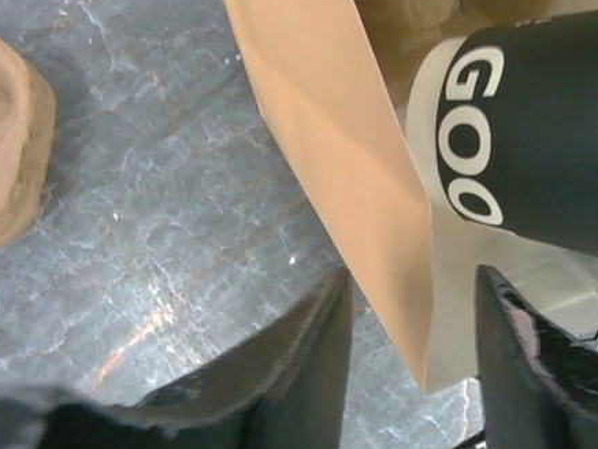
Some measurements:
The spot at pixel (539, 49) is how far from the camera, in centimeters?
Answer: 15.0 cm
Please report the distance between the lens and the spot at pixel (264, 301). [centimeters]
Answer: 38.3 cm
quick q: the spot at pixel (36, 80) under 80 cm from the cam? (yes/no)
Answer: Yes
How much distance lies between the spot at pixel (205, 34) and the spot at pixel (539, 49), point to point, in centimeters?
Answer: 27.4 cm
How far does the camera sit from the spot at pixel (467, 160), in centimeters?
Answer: 16.6 cm
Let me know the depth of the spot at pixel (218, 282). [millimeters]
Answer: 382 mm
